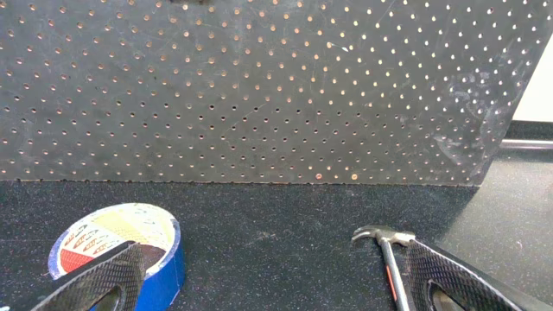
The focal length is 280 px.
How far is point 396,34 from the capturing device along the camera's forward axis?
1.011ft

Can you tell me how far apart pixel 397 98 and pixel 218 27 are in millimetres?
222

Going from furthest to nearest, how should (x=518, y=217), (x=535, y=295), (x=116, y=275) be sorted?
(x=518, y=217)
(x=535, y=295)
(x=116, y=275)

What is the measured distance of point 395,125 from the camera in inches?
14.11

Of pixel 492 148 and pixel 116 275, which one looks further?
pixel 492 148

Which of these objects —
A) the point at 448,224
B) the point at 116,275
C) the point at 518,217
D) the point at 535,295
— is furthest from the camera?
the point at 518,217

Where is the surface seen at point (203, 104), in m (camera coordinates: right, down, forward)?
(-0.082, -0.061, 0.324)

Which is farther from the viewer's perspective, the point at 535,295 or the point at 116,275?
the point at 535,295

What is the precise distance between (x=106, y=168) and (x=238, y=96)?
188mm

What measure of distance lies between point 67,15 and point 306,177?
31.3 centimetres

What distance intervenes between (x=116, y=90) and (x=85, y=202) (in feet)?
0.434

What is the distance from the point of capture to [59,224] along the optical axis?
289mm

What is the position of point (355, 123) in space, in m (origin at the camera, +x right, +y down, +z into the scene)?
(0.100, -0.044, 0.352)

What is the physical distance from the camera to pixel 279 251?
0.283 m

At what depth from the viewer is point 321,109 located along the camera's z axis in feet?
1.115

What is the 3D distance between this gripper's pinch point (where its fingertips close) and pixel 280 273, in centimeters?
17.9

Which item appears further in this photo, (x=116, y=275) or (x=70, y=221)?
(x=70, y=221)

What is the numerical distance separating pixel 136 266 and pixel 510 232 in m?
0.415

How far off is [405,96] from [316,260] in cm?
22.1

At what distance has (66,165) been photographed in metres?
0.341

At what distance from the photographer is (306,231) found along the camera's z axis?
1.017ft

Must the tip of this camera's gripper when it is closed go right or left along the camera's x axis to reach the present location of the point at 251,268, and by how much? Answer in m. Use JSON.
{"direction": "left", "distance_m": 0.022}

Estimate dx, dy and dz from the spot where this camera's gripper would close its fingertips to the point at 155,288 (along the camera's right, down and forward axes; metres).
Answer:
(-0.086, 0.064, 0.103)

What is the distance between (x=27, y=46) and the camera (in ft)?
0.921

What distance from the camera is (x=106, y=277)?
76 millimetres

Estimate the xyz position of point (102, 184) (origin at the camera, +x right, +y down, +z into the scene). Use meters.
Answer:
(-0.214, 0.032, 0.349)

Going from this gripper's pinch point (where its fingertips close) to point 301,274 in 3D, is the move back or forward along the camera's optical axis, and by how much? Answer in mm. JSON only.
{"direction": "forward", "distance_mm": 163}
